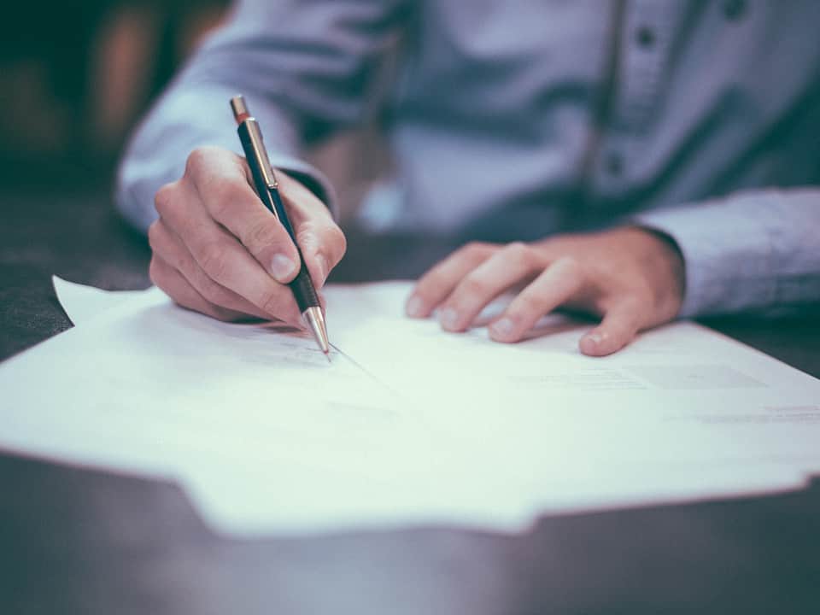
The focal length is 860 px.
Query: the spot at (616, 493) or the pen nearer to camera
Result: the spot at (616, 493)
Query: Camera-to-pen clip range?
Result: 16.5 inches
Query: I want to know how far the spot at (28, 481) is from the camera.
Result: 11.1 inches
